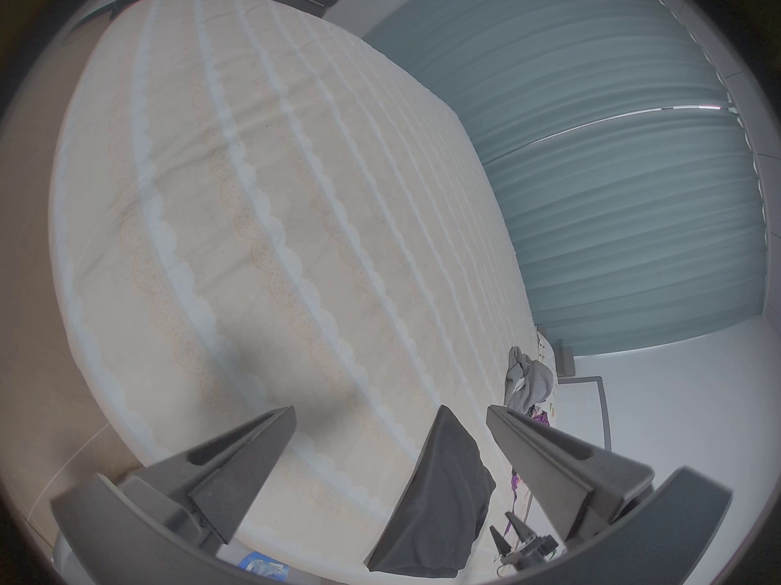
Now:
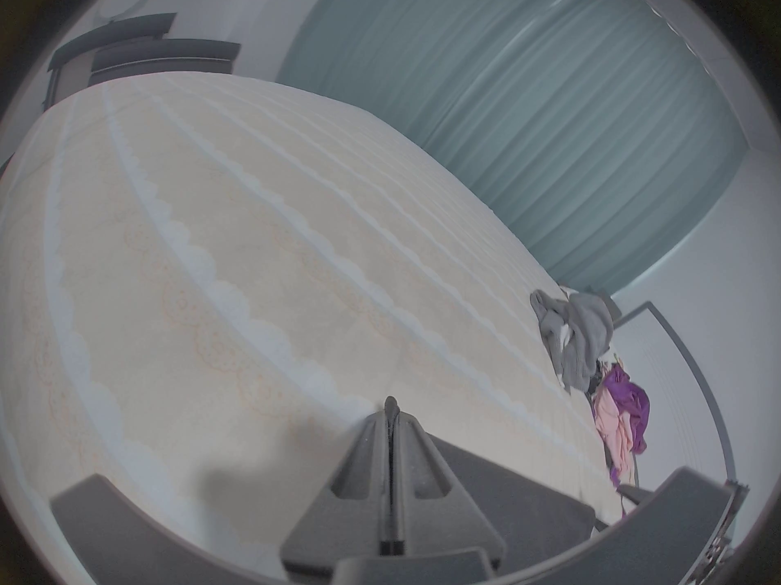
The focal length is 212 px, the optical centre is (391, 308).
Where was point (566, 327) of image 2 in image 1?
[522, 380]
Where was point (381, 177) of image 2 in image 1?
[465, 251]
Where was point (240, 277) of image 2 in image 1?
[423, 354]
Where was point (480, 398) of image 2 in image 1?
[471, 408]
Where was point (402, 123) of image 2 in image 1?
[478, 132]
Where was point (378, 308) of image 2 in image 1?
[454, 366]
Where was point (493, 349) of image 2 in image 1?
[481, 386]
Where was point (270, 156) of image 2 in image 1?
[423, 243]
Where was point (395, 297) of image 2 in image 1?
[459, 359]
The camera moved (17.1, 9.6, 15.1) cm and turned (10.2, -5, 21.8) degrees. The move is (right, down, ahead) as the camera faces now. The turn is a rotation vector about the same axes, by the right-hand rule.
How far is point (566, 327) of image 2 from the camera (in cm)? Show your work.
Same point in image 1: (522, 380)
Lens distortion: too large to triangulate
Estimated depth ~ 31.4 cm
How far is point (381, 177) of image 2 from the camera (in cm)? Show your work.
Same point in image 1: (465, 251)
Lens distortion: too large to triangulate
Estimated depth ~ 29.4 cm
